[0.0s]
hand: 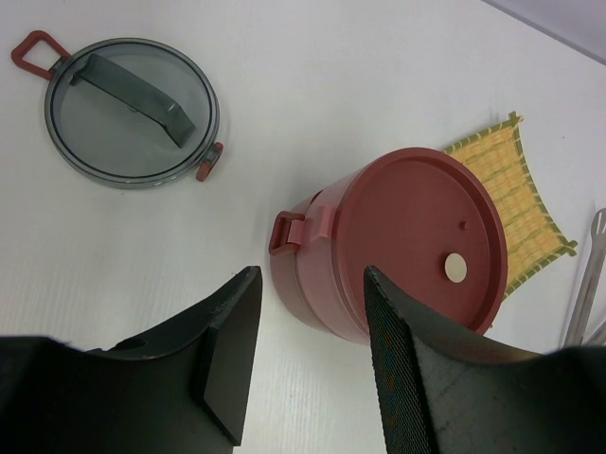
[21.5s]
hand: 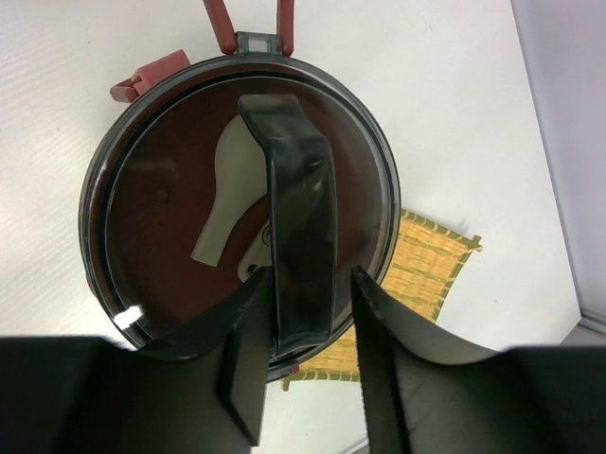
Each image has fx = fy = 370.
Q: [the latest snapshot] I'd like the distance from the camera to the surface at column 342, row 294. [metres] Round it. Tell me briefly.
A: Around 0.19 meters.
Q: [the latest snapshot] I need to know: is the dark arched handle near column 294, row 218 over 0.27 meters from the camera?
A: Nope.
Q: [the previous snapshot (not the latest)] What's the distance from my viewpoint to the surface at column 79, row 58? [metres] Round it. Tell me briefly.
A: Looks like 0.32 meters.
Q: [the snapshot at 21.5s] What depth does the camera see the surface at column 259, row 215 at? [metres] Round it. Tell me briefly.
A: Maybe 0.17 meters.
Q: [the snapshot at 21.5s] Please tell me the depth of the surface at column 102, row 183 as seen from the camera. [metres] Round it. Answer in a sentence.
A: I'd say 0.13 meters.
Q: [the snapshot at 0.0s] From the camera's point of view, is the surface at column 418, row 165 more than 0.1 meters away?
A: Yep.
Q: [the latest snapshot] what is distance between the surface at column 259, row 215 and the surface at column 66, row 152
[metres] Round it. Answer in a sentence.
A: It's about 0.19 meters.
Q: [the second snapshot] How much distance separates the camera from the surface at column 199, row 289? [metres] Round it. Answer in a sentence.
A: It's 0.17 meters away.
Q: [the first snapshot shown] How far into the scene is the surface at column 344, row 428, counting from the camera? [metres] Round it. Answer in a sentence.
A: I'd say 0.38 meters.
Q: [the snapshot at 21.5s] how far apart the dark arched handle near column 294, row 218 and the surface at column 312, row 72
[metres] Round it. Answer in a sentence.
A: My estimate is 0.07 meters.
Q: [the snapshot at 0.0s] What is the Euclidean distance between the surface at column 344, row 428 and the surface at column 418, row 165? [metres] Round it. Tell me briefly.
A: Straight line: 0.28 meters.
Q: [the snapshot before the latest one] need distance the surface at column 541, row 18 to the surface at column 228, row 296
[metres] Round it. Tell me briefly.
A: About 0.74 meters.
